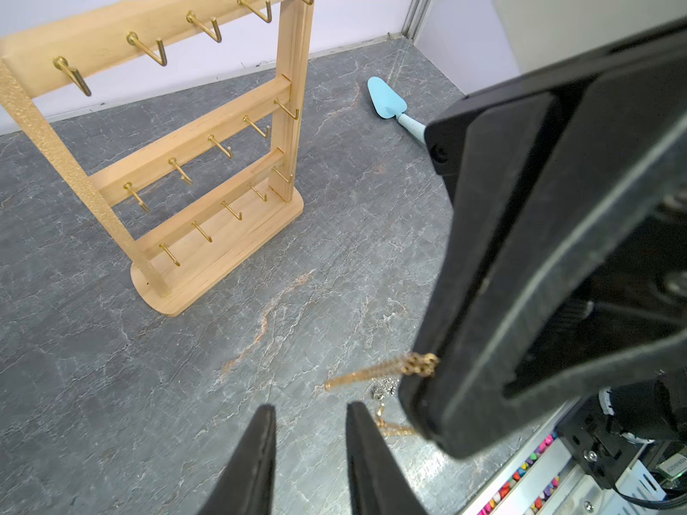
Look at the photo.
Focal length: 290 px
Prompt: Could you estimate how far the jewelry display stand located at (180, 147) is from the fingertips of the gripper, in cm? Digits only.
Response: 22.6

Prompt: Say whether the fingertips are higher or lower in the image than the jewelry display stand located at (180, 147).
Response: lower

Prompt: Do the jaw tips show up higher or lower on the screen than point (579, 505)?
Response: higher

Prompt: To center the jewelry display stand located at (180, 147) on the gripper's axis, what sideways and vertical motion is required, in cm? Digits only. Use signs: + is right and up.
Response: -10.5, 5.3

